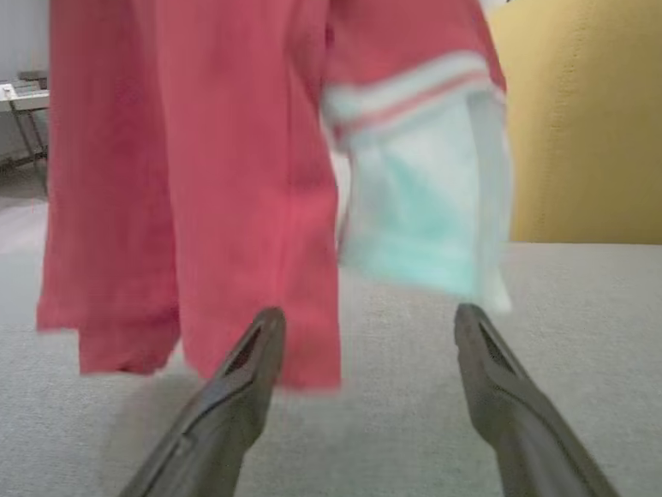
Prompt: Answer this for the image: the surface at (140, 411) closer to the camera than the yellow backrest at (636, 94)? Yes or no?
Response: Yes.

